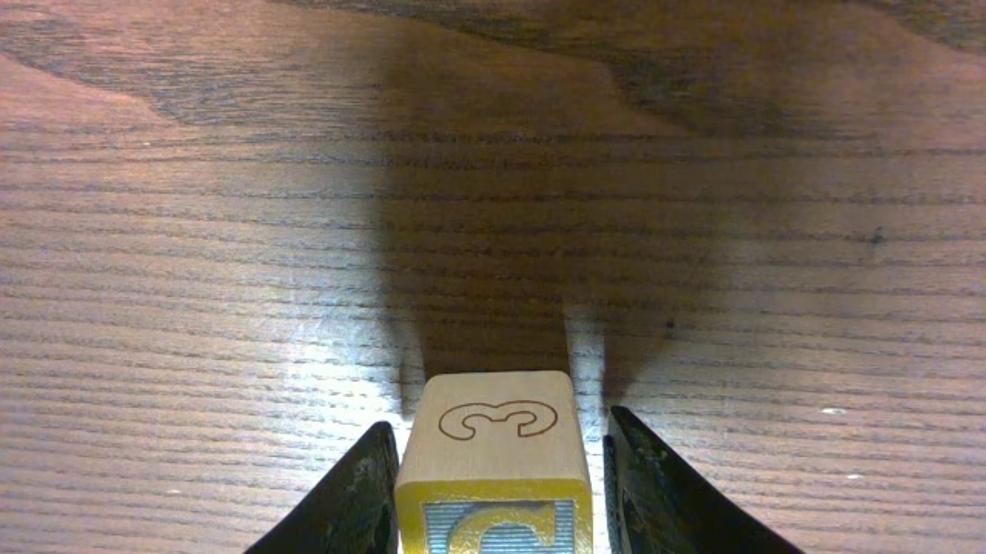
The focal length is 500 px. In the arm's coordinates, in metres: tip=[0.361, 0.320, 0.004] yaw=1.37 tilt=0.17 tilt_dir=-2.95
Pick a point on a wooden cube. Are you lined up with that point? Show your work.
Wooden cube: pixel (493, 447)
Where the gripper would land: (486, 457)
Gap right in the image: about 0.002 m
Gap up in the image: about 0.012 m
Image right, in the arm's axes = (cos(yaw), sin(yaw)) = (cos(1.37), sin(1.37)) = (0.199, 0.980)
Image up, in the arm's axes = (-sin(yaw), cos(yaw)) = (-0.980, 0.199)
Move = gap right * image right + gap up * image up = 0.002 * (0.199, 0.980) + 0.012 * (-0.980, 0.199) = (-0.011, 0.004) m
Goal = tip + move = (0.361, 0.320) + (-0.011, 0.004) = (0.350, 0.324) m
Distance to move = sqrt((-0.011)^2 + 0.004^2) = 0.012 m
Lined up (within 0.02 m)? 0.012 < 0.02, so yes
